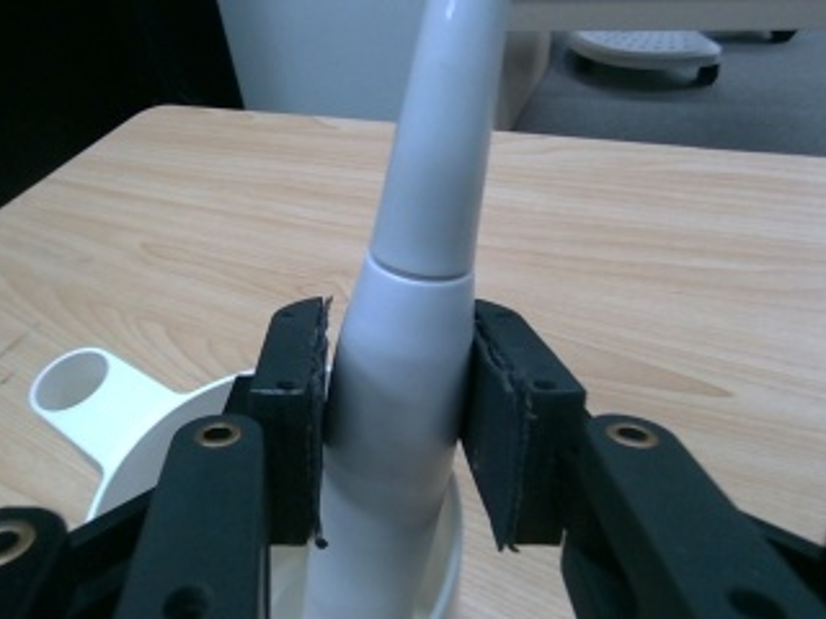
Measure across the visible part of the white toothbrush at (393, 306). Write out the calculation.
True span ≈ 1.8 cm
Edges: (352, 301), (470, 316)
Apparent span = √((470 - 352)² + (316 - 301)²) = 119 px
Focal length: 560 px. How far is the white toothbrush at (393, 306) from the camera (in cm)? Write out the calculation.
Distance from the camera = focal length · true span / apparent span = 560 · 1.8 / 119 = 8.5 cm
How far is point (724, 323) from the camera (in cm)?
24.1
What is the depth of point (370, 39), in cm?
110.7
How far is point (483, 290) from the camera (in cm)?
28.1
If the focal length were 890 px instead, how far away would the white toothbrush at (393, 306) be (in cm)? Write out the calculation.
Distance from the camera = focal length · true span / apparent span = 890 · 1.8 / 119 = 13.5 cm
